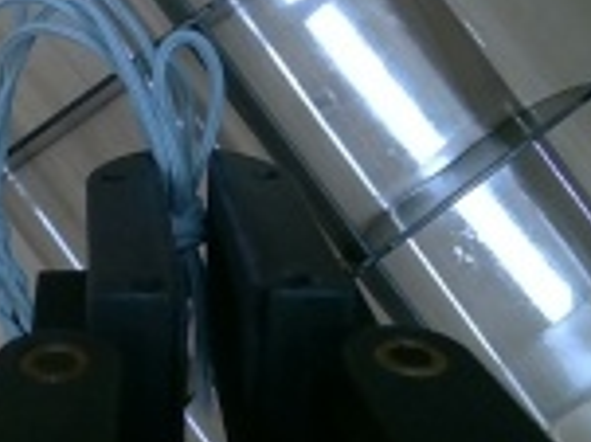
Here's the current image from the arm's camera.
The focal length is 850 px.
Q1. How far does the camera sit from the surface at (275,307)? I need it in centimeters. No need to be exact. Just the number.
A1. 8

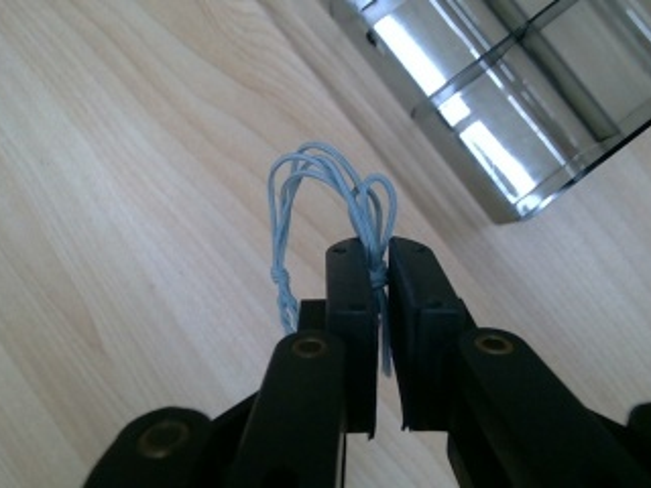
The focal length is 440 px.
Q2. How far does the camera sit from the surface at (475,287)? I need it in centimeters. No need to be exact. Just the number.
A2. 21

